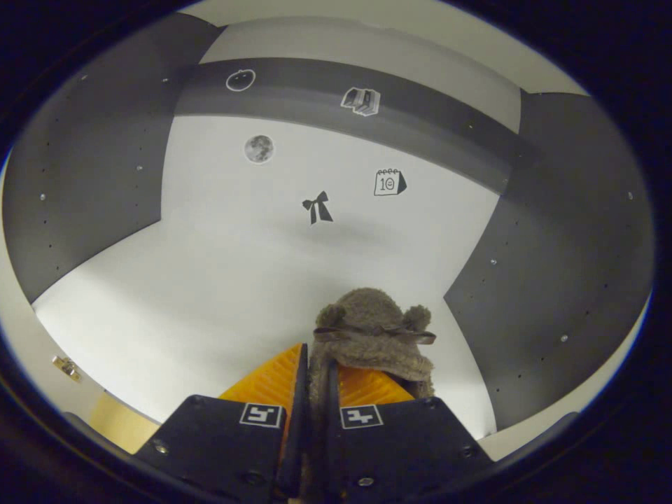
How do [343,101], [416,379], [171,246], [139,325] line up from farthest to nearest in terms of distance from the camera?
[171,246]
[343,101]
[139,325]
[416,379]

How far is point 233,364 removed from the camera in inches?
5.46

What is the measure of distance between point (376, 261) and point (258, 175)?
0.674ft

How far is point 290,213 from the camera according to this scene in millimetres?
281

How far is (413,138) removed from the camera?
22.4 centimetres

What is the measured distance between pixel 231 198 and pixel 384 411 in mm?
303

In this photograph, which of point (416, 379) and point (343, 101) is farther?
point (343, 101)

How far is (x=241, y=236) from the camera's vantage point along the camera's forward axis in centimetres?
29.8

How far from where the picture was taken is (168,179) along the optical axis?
0.826ft

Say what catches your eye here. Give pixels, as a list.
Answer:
- fuzzy brown shoe (376, 334)

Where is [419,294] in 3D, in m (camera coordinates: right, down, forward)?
(0.133, 0.074, 0.330)

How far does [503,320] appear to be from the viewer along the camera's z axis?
18.6cm

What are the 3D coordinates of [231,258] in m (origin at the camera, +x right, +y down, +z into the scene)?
(-0.139, 0.010, 0.275)

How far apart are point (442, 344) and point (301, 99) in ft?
1.223

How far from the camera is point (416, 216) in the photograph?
0.274 metres

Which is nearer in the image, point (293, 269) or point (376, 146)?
point (376, 146)

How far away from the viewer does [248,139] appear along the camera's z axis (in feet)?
0.757

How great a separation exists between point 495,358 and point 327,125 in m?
0.352
